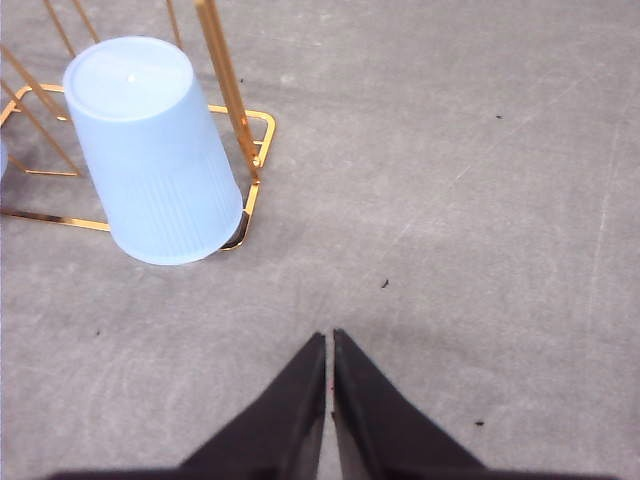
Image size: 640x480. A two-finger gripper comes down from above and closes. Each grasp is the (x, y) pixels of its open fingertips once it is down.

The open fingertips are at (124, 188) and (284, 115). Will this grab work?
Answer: No

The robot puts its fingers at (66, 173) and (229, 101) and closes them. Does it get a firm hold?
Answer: Yes

